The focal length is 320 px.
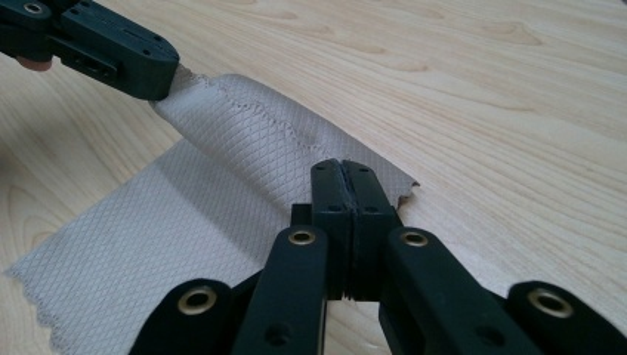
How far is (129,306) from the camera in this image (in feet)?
0.457

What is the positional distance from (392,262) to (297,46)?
20.5cm

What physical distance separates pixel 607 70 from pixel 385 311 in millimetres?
214

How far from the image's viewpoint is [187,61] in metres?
0.241

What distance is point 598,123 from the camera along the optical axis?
6.57 inches

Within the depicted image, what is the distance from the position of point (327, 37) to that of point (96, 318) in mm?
219

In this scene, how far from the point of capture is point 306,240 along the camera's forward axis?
6.9 centimetres

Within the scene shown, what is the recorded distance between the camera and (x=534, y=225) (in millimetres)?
140

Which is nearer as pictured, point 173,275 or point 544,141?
point 173,275

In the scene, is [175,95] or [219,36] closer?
[175,95]

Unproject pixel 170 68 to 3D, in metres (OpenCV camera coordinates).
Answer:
(-0.059, -0.045, 0.134)

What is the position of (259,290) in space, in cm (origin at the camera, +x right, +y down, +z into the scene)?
(-0.9, 1.9, 5.5)

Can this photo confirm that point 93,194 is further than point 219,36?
No

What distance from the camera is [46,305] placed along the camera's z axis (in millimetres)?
144

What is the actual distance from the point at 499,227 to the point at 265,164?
107 mm

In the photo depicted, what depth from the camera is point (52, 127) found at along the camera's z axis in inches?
8.48

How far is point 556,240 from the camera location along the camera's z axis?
13.5 cm

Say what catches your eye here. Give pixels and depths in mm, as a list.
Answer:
- cloth [185,222]: 161 mm
